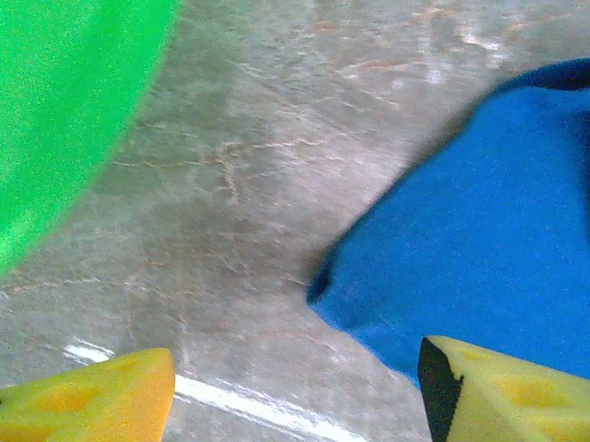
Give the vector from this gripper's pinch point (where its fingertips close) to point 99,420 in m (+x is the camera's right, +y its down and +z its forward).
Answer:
(-0.034, -0.001, -0.033)

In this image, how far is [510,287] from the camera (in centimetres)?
15.4

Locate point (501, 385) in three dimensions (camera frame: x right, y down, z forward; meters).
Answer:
(0.040, 0.031, 0.068)

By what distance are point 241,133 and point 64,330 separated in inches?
3.76

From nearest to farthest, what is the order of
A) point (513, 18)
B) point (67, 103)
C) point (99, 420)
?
point (99, 420) < point (67, 103) < point (513, 18)

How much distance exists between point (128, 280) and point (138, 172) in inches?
1.54

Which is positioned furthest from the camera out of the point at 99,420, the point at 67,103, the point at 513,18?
the point at 513,18

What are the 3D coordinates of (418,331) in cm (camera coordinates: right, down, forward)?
(5.3, 4.6, 15.1)

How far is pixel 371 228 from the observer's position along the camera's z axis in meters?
0.139

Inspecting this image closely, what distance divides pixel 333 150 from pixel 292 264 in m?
0.045

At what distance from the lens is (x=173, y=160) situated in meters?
0.125

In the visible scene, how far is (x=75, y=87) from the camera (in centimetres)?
11.3

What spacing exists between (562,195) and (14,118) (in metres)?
0.205

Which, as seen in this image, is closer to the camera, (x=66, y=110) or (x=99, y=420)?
(x=99, y=420)

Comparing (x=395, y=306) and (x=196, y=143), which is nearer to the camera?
(x=196, y=143)

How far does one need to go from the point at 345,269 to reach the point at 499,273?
6.8 cm

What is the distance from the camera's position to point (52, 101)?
11.3cm

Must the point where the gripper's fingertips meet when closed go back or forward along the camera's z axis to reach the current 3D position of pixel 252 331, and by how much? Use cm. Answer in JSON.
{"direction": "forward", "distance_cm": 4.8}

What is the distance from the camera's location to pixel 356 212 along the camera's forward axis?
0.139 meters

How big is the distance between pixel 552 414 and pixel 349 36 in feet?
0.394

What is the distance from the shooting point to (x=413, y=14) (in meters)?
0.128

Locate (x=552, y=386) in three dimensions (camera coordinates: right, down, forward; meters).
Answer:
(0.049, 0.030, 0.067)

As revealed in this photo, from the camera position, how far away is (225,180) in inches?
5.07

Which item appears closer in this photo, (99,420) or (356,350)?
(99,420)

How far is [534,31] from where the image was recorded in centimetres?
13.7

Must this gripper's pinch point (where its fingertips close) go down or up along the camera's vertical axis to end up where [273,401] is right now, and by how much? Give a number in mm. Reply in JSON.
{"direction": "down", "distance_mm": 40}

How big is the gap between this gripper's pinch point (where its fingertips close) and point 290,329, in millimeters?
51
